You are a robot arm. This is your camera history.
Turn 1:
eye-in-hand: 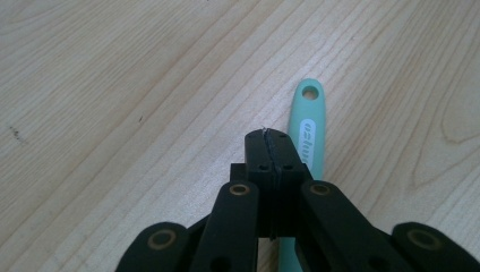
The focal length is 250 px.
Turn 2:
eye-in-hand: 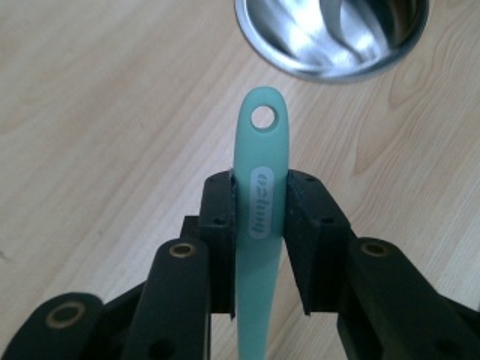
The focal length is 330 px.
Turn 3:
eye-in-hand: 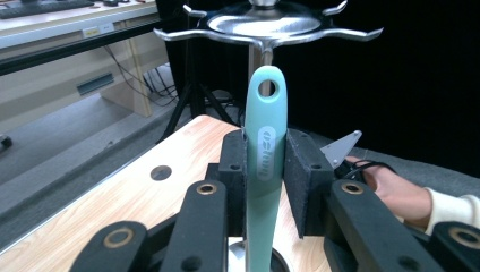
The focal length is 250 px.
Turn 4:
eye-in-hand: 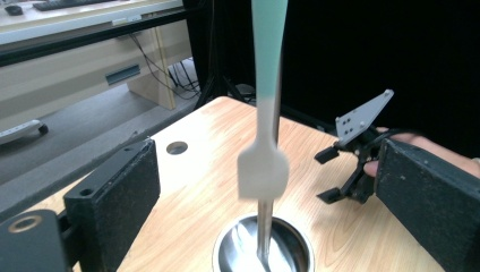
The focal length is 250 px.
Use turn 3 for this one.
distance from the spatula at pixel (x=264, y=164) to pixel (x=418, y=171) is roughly 165.1 centimeters
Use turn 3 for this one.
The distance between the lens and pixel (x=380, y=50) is 104.8 centimeters.
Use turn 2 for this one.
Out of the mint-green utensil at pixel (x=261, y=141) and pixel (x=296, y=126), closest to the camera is the mint-green utensil at pixel (x=261, y=141).
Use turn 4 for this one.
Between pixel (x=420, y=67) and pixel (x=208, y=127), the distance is 93.2 centimeters.
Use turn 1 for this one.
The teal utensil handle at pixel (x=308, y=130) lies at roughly 11.4 centimeters from the camera.
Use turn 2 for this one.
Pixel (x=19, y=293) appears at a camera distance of 21.0 centimeters.
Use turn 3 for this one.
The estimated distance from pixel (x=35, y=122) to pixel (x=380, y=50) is 217.9 centimeters.
